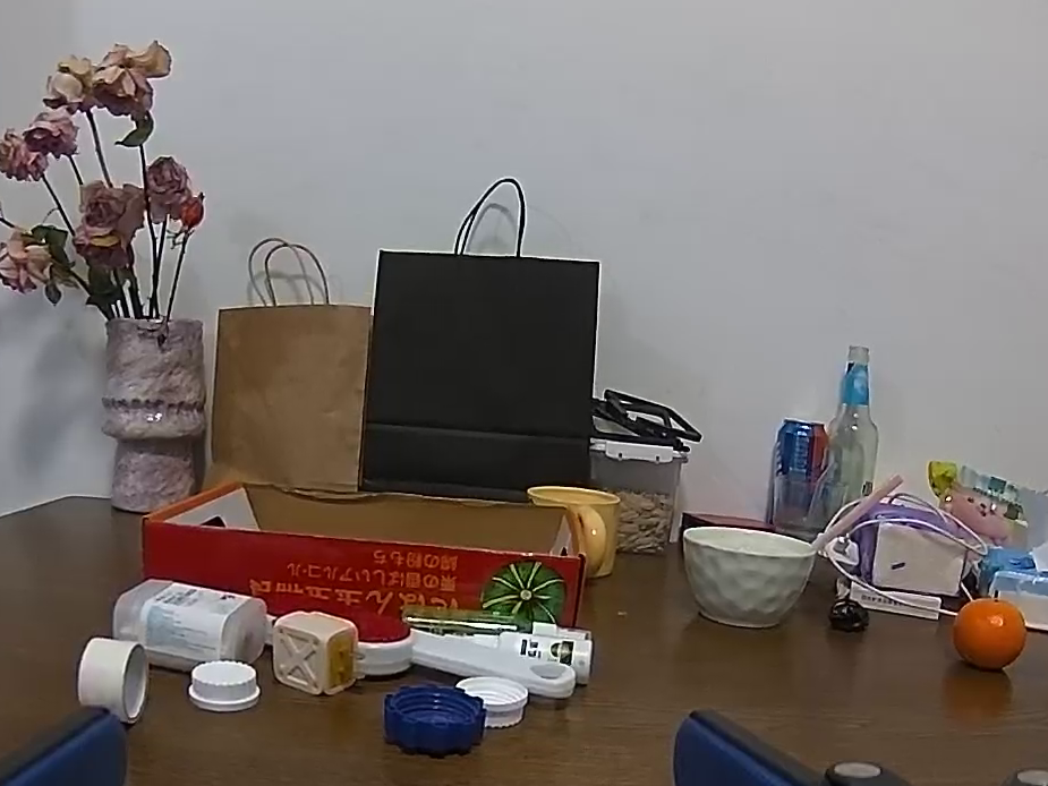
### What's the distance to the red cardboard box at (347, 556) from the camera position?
23.7in

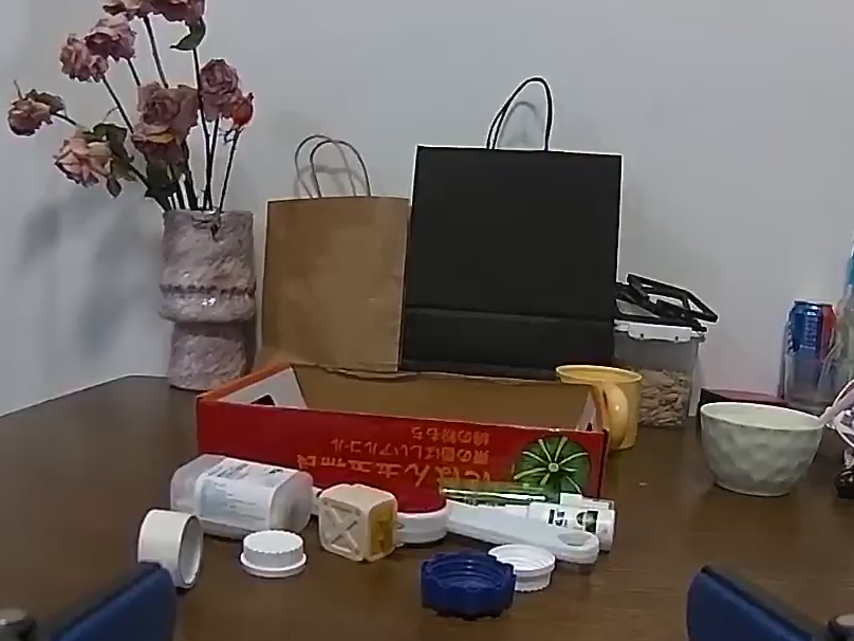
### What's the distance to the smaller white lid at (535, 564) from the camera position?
18.4in

